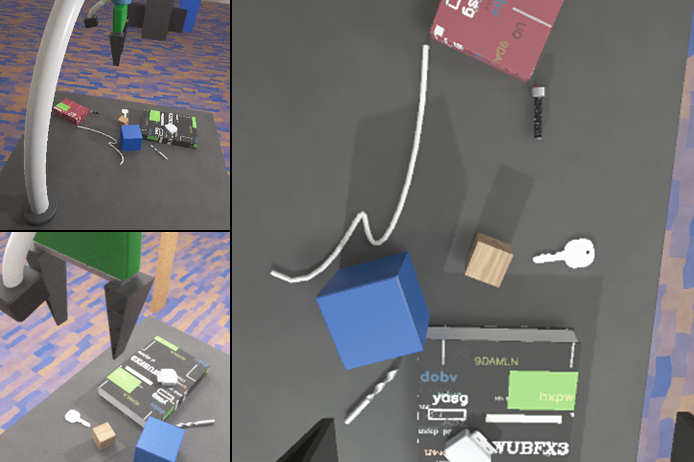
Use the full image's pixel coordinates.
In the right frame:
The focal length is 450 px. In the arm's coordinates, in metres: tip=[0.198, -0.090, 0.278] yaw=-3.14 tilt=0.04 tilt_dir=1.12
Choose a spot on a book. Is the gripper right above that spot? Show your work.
Book: pixel (508, 409)
Spot straight below the gripper: (481, 210)
Gap right in the image ≈ 0.025 m
Gap up in the image ≈ -0.174 m
Image right, in the arm's axes = (cos(yaw), sin(yaw)) = (cos(-3.14), sin(-3.14)) = (-1.000, -0.002)
Image up, in the arm's axes = (-sin(yaw), cos(yaw)) = (0.002, -1.000)
Move = gap right × image right + gap up × image up = 0.025 × (-1.000, -0.002) + (-0.174) × (0.002, -1.000) = (-0.025, 0.174) m
Target = tip + move = (0.198, -0.090) + (-0.025, 0.174) = (0.173, 0.084) m
Distance to move = √((-0.025)² + 0.174²) = 0.176 m
Lined up (within 0.02 m)? 0.176 ≥ 0.02, so no
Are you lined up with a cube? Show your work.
Cube: pixel (376, 311)
Spot straight below the gripper: (481, 210)
Gap right in the image ≈ -0.079 m
Gap up in the image ≈ -0.062 m
Image right, in the arm's axes = (cos(yaw), sin(yaw)) = (cos(-3.14), sin(-3.14)) = (-1.000, -0.002)
Image up, in the arm's axes = (-sin(yaw), cos(yaw)) = (0.002, -1.000)
Move = gap right × image right + gap up × image up = -0.079 × (-1.000, -0.002) + (-0.062) × (0.002, -1.000) = (0.079, 0.062) m
Target = tip + move = (0.198, -0.090) + (0.079, 0.062) = (0.277, -0.028) m
Distance to move = √(0.079² + 0.062²) = 0.100 m
Lined up (within 0.02 m)? 0.100 ≥ 0.02, so no
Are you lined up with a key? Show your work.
Key: pixel (571, 254)
Spot straight below the gripper: (481, 210)
Gap right in the image ≈ 0.078 m
Gap up in the image ≈ -0.037 m
Image right, in the arm's axes = (cos(yaw), sin(yaw)) = (cos(-3.14), sin(-3.14)) = (-1.000, -0.002)
Image up, in the arm's axes = (-sin(yaw), cos(yaw)) = (0.002, -1.000)
Move = gap right × image right + gap up × image up = 0.078 × (-1.000, -0.002) + (-0.037) × (0.002, -1.000) = (-0.078, 0.037) m
Target = tip + move = (0.198, -0.090) + (-0.078, 0.037) = (0.120, -0.053) m
Distance to move = √((-0.078)² + 0.037²) = 0.086 m
Lined up (within 0.02 m)? 0.086 ≥ 0.02, so no
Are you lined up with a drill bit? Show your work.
Drill bit: pixel (370, 396)
Spot straight below the gripper: (481, 210)
Gap right in the image ≈ -0.103 m
Gap up in the image ≈ -0.177 m
Image right, in the arm's axes = (cos(yaw), sin(yaw)) = (cos(-3.14), sin(-3.14)) = (-1.000, -0.002)
Image up, in the arm's axes = (-sin(yaw), cos(yaw)) = (0.002, -1.000)
Move = gap right × image right + gap up × image up = -0.103 × (-1.000, -0.002) + (-0.177) × (0.002, -1.000) = (0.103, 0.177) m
Target = tip + move = (0.198, -0.090) + (0.103, 0.177) = (0.301, 0.087) m
Distance to move = √(0.103² + 0.177²) = 0.205 m
Lined up (within 0.02 m)? 0.205 ≥ 0.02, so no
